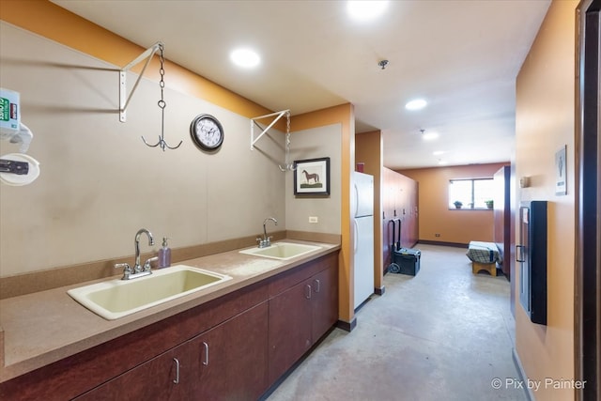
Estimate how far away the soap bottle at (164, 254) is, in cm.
176.8
